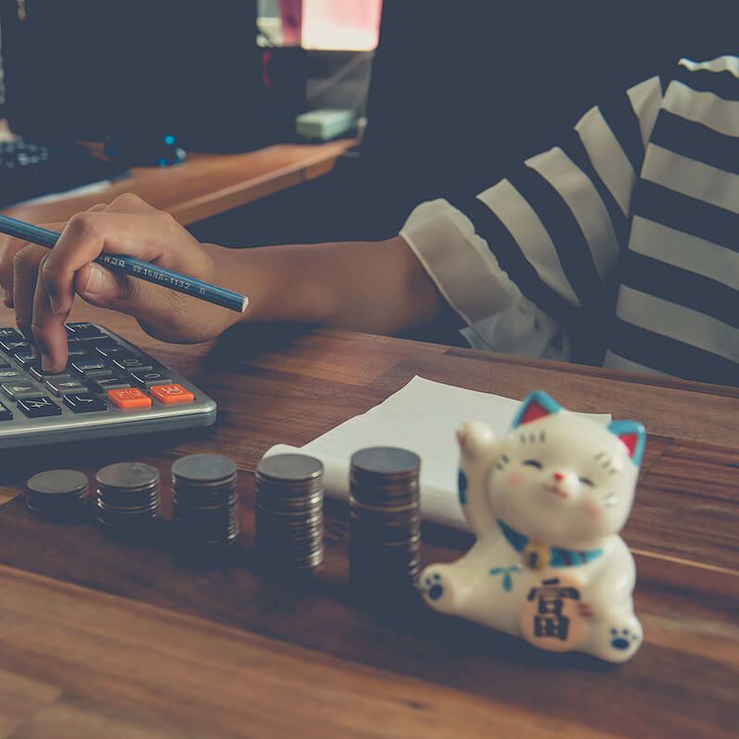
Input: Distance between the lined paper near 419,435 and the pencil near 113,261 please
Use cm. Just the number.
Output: 16.7
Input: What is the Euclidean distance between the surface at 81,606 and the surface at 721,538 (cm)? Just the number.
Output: 23.8
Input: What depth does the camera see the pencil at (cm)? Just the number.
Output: 78.9
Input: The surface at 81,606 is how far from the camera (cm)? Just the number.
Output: 60.3
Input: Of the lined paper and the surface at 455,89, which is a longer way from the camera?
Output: surface at 455,89
